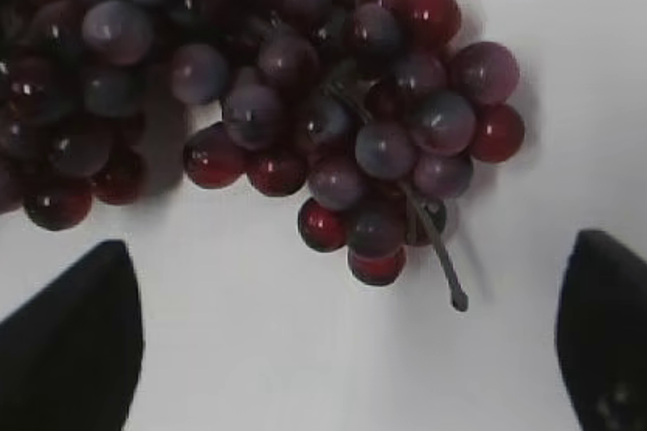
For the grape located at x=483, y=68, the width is 1.9 cm.
